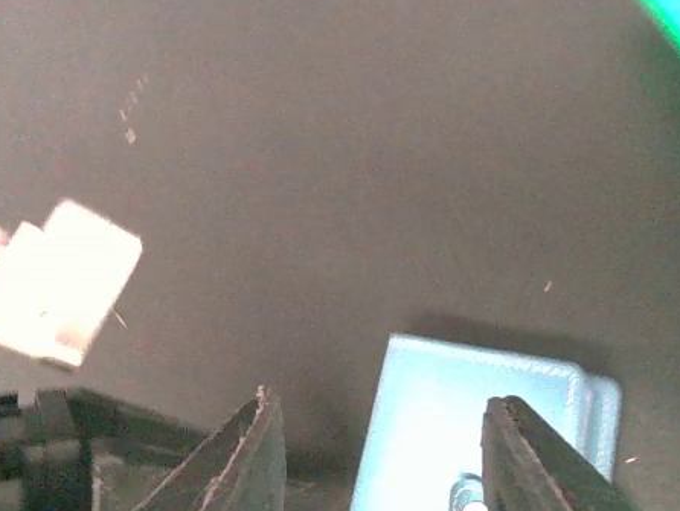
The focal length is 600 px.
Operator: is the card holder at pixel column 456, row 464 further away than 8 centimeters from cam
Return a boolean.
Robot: True
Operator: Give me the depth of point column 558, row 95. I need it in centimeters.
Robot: 23.7 centimeters.
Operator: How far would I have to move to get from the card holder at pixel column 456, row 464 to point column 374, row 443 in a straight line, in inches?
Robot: 1.2 inches.
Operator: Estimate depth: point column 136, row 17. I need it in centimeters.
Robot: 39.7 centimeters.
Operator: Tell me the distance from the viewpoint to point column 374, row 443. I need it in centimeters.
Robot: 21.0 centimeters.
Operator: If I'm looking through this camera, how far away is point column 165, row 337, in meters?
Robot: 0.295 meters.
